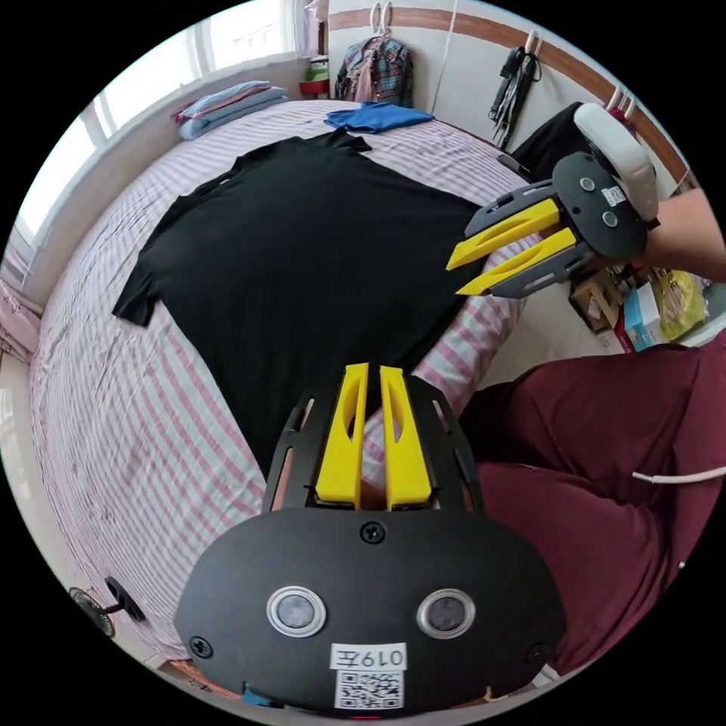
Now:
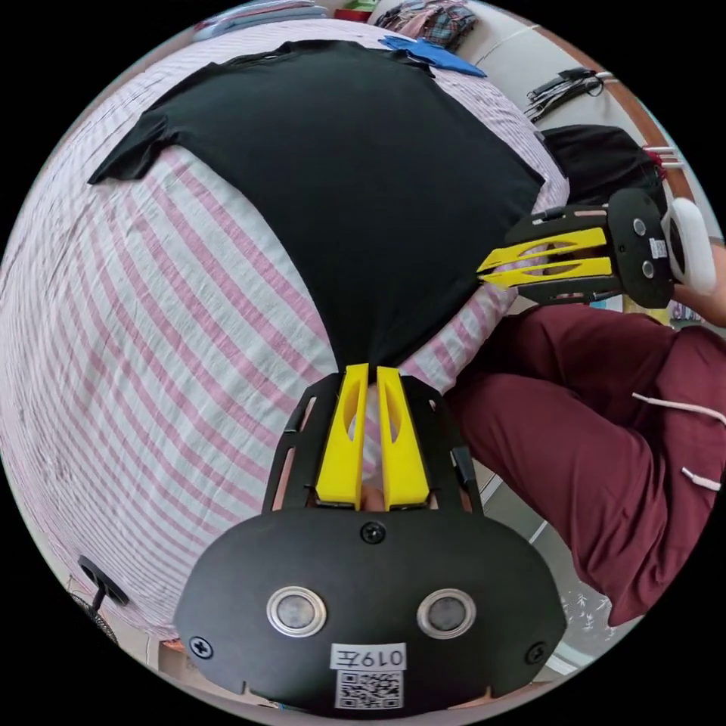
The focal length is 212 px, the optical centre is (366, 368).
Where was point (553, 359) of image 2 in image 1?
[548, 440]
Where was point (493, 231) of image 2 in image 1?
[417, 327]
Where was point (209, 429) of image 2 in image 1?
[198, 513]
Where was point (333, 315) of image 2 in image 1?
[256, 450]
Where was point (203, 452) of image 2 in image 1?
[195, 525]
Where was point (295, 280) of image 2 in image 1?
[234, 424]
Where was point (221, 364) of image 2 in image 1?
[201, 474]
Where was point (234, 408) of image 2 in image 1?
[210, 503]
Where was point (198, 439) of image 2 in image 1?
[192, 517]
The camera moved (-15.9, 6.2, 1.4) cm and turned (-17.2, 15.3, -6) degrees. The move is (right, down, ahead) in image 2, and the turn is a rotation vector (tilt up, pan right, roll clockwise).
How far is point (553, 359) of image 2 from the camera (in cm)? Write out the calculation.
Match in image 1: (548, 440)
Lens distortion: too large to triangulate
Depth by eye ≈ 29.7 cm
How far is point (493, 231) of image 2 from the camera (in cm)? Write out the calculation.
Match in image 1: (417, 327)
Lens distortion: too large to triangulate
Depth by eye ≈ 21.1 cm
